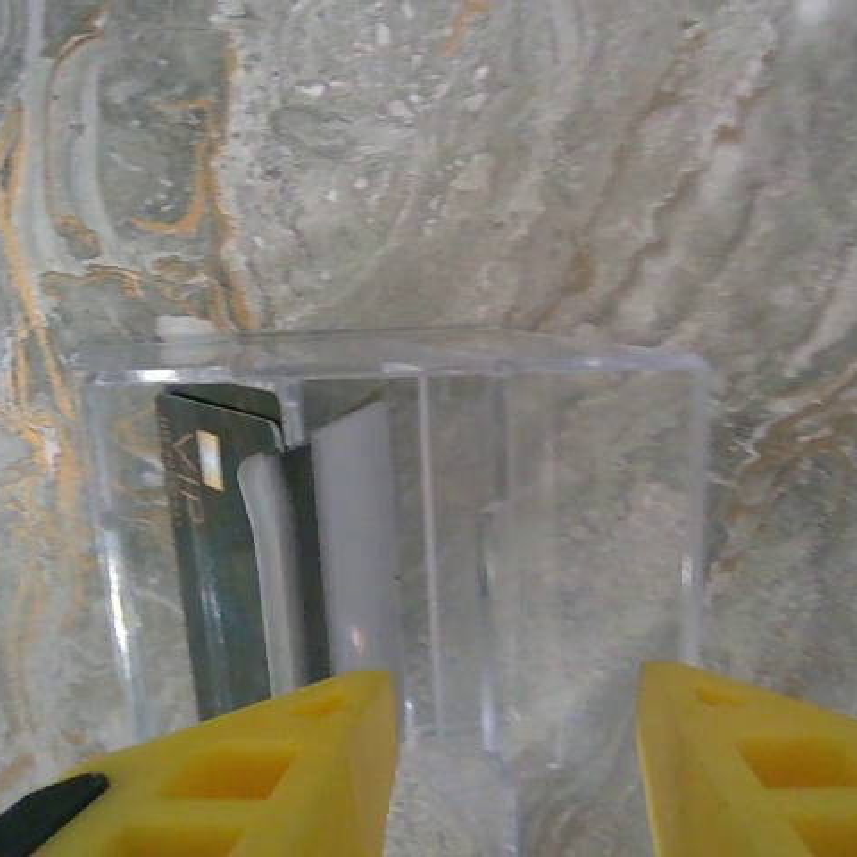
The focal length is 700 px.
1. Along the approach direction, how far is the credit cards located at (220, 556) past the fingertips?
1.8 in
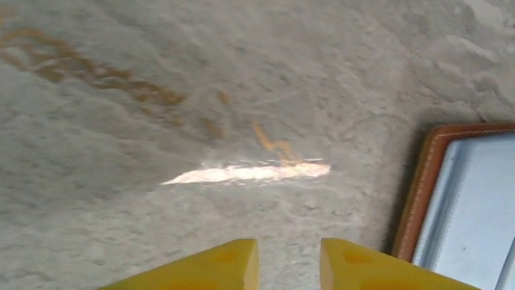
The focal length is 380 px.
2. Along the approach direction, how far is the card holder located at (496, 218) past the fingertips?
2.5 in
